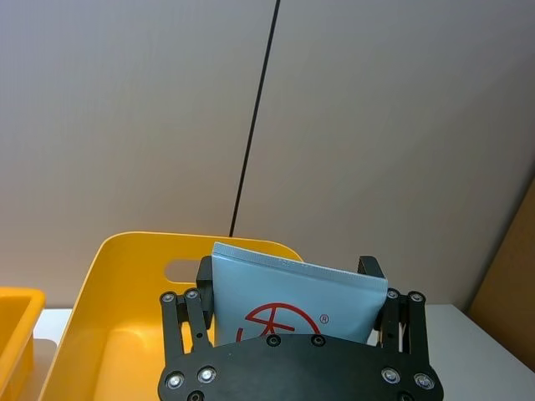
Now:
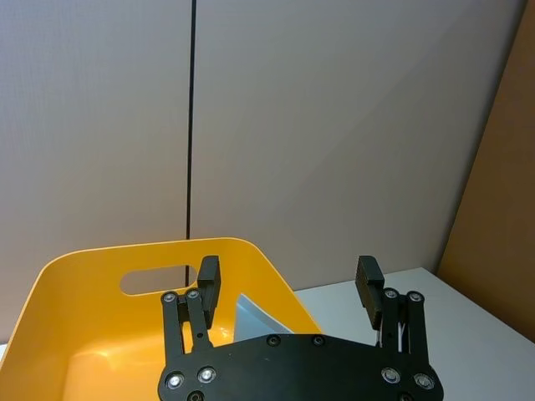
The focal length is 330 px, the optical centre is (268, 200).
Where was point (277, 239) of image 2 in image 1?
[315, 251]
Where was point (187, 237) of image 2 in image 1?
[230, 235]
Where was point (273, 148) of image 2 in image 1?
[326, 162]
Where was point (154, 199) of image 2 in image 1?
[207, 195]
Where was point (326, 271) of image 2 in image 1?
hidden
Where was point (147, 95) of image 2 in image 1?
[219, 97]
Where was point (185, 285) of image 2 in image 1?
hidden
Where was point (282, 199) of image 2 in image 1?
[325, 213]
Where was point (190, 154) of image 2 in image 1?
[247, 158]
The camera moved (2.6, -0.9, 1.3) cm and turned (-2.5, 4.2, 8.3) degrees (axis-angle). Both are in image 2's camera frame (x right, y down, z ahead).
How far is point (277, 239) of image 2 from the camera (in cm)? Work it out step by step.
Same point in image 1: (315, 251)
Lens distortion: small
Corrected for the turn = (315, 251) rotated by (2.5, -4.2, -8.3) degrees = (296, 231)
Disparity in x = 296 - 277 = 19 px
Pixels from centre = 296 - 268 = 28 px
Depth = (focal length * move right - pixels from centre * move ahead) / disparity = (330 * 2.6 - 28 * 1.3) / 19 = (858 - 36.4) / 19 = 821.6 / 19 = 43.2 cm
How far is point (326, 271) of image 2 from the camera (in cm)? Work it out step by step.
Same point in image 1: hidden, so can't triangulate
Depth: about 50.0 cm
